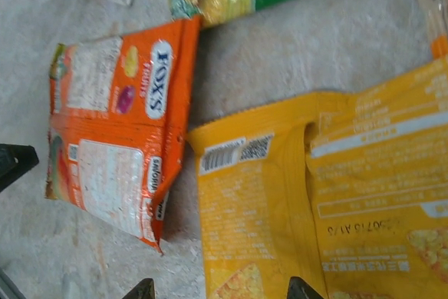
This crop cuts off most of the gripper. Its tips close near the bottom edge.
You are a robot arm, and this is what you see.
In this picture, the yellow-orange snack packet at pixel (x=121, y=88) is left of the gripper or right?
Left, no doubt.
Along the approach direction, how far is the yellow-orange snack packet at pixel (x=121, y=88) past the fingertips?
I'd say 4.9 in.
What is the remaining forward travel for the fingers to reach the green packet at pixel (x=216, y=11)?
4.3 in in the pointing direction.
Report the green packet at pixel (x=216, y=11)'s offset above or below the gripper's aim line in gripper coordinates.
Shift 3.4 in up.
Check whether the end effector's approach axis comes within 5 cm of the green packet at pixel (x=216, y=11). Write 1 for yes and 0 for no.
0
